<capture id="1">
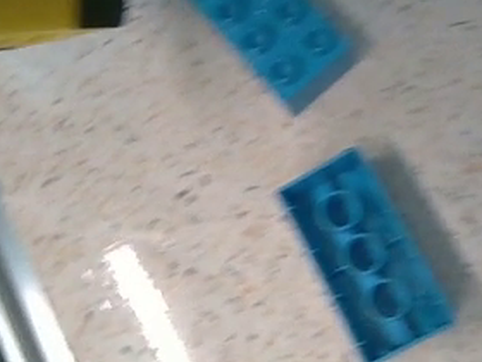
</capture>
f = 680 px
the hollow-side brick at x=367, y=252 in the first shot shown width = 3 cm
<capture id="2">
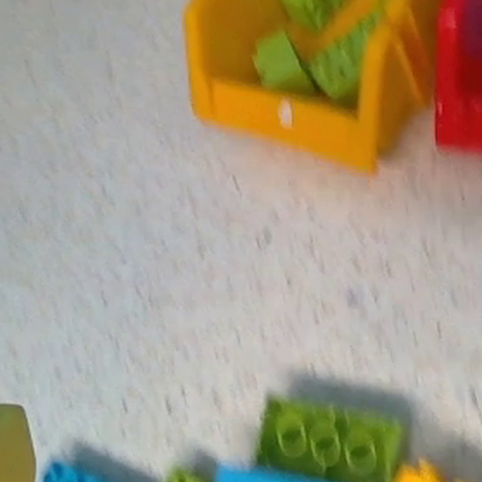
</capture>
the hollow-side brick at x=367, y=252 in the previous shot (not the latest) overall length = 6 cm
